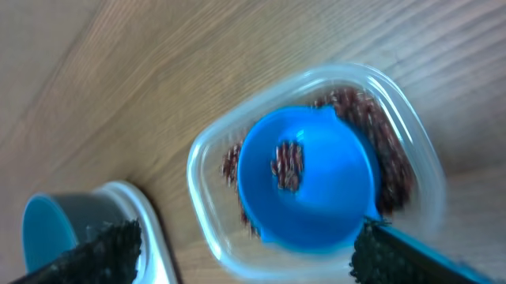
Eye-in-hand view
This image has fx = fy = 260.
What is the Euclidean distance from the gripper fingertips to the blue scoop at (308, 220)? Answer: The distance separating the blue scoop at (308, 220) from the fingertips is 9.9 cm.
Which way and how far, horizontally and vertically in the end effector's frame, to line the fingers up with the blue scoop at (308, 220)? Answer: The alignment correction needed for the blue scoop at (308, 220) in gripper coordinates is 4.1 cm right and 5.6 cm down.
